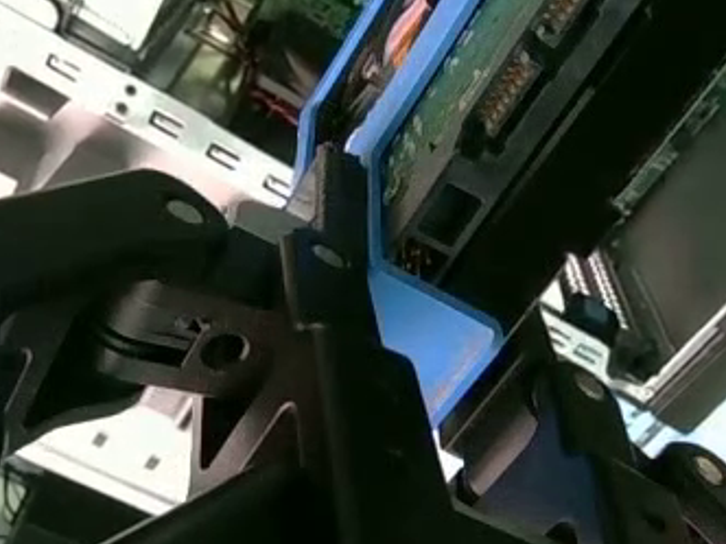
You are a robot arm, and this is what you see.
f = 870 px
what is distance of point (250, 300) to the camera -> I'd estimate 11.2cm.
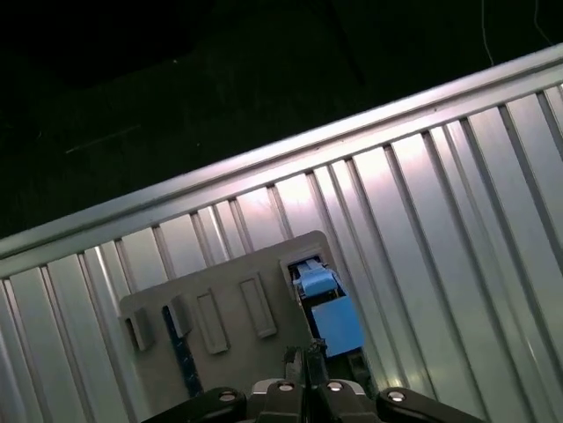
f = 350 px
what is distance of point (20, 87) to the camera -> I'd estimate 114.3cm.
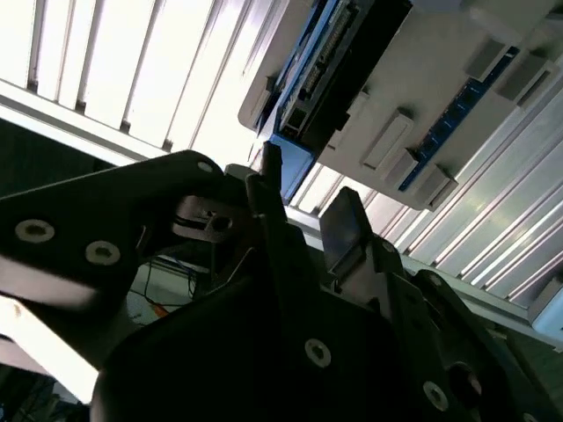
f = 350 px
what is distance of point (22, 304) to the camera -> I'd estimate 6.5cm.
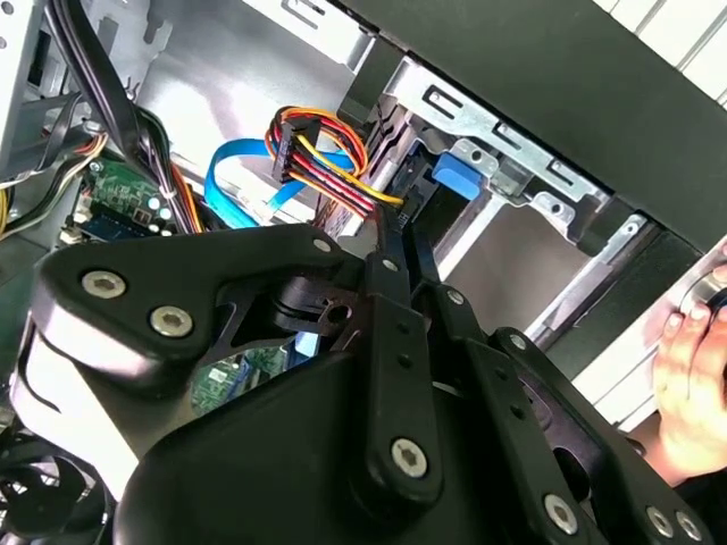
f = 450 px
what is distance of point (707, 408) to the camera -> I'd estimate 34.9cm.
